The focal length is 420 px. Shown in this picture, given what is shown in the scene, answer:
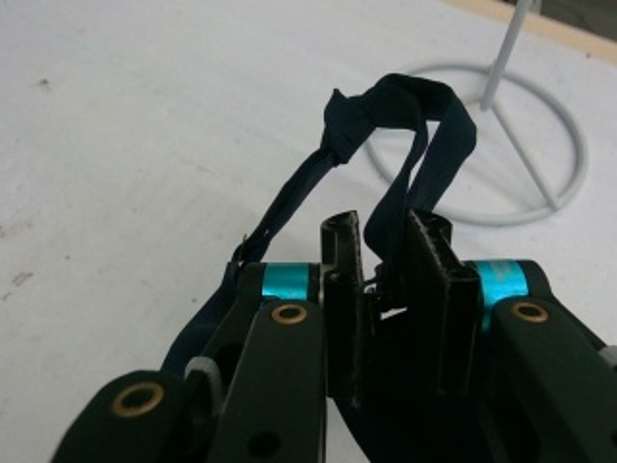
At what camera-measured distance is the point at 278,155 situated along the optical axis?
9.85 inches

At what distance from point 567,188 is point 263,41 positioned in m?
0.229

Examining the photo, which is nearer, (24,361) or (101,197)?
(24,361)

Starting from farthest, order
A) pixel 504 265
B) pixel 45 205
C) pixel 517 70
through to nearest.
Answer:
pixel 517 70, pixel 45 205, pixel 504 265

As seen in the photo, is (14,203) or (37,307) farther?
(14,203)

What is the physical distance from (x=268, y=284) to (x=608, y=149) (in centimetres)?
26.6

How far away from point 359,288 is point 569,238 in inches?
7.53

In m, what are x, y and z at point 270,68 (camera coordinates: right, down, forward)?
(-0.026, -0.113, 0.293)

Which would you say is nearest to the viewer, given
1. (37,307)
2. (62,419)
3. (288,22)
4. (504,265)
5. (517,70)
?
(504,265)

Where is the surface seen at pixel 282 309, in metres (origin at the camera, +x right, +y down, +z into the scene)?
(-0.004, 0.013, 0.072)

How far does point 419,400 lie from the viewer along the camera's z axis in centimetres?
8.7

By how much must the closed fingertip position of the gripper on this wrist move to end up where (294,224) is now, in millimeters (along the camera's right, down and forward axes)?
(-24, -10, 112)

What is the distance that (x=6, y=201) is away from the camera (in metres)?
0.234

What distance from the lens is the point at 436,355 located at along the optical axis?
0.080 meters

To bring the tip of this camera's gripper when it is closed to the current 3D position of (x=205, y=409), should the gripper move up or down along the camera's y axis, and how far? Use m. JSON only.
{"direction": "down", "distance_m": 0.019}

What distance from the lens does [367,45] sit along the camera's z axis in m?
0.307

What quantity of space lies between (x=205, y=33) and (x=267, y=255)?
19.5cm

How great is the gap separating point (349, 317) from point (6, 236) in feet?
0.707

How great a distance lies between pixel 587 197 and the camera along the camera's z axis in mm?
231

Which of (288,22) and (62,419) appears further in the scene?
(288,22)

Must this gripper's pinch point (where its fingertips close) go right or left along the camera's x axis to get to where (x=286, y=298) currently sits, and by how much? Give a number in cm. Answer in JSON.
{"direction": "left", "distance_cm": 2.1}

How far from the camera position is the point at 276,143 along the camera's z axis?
0.255 meters

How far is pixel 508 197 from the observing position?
23.2 cm

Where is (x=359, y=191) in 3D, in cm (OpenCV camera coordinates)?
(2.9, -2.2, 23.5)

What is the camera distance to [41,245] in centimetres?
21.8

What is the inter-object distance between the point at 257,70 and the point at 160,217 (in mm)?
129

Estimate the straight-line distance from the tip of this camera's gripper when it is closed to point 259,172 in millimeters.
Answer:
145
